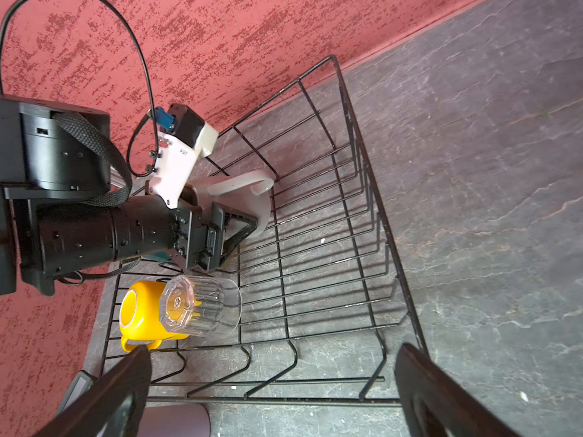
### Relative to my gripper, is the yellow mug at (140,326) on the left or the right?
Left

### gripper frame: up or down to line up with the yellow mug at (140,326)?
Down

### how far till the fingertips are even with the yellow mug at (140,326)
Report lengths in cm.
18.8 cm

